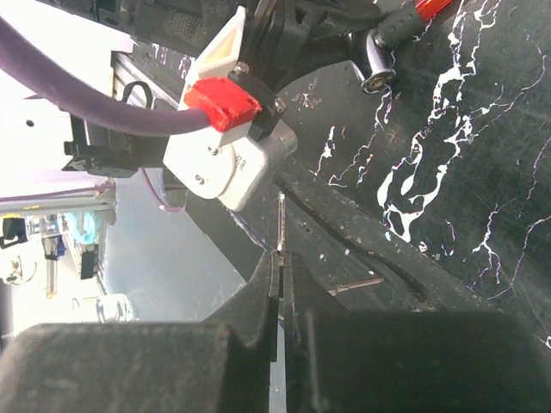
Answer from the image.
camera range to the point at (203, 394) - 3 cm
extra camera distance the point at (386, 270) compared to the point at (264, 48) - 11 cm
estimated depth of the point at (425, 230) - 24 cm
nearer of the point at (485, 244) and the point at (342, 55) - The point at (485, 244)
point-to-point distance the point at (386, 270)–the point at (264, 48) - 18 cm
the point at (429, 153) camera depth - 23 cm
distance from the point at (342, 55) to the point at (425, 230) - 13 cm
